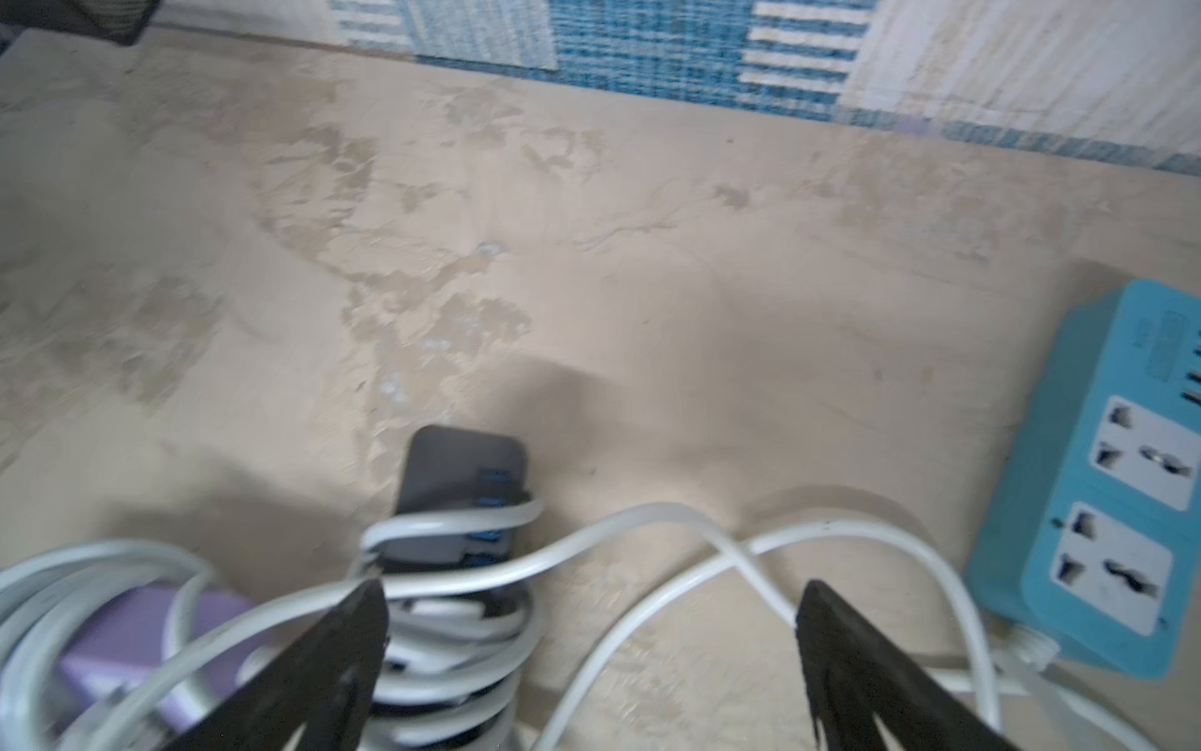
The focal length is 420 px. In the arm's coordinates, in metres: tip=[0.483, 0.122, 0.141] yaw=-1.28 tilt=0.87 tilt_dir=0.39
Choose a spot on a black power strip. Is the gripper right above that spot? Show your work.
Black power strip: pixel (462, 473)
Where the gripper would land: (622, 587)
Error right in the image ≈ -0.062 m
Error up in the image ≈ 0.040 m
Image right, in the arm's axes = (cos(yaw), sin(yaw)) = (cos(-1.28), sin(-1.28)) = (0.287, -0.958)
Image up, in the arm's axes = (-sin(yaw), cos(yaw)) = (0.958, 0.287)
Move = error right · image right + error up · image up = -0.062 · (0.287, -0.958) + 0.040 · (0.958, 0.287) = (0.021, 0.071) m
Goal = tip + move = (0.483, 0.122) + (0.021, 0.071) = (0.504, 0.193) m
Distance to move = √(0.021² + 0.071²) = 0.074 m
Lined up (within 0.02 m)? 0.074 ≥ 0.02, so no
